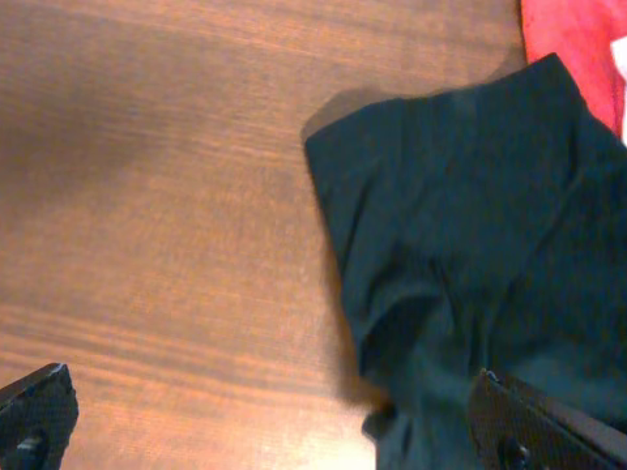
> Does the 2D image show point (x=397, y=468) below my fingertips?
Yes.
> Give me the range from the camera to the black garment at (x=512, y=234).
It's roughly 12.5 inches from the lens.
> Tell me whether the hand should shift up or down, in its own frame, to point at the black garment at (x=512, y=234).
The gripper should go down.
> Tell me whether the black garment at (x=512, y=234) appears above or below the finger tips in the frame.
In the frame, the black garment at (x=512, y=234) is above the finger tips.
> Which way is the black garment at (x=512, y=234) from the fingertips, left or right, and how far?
Roughly 7.1 inches right.
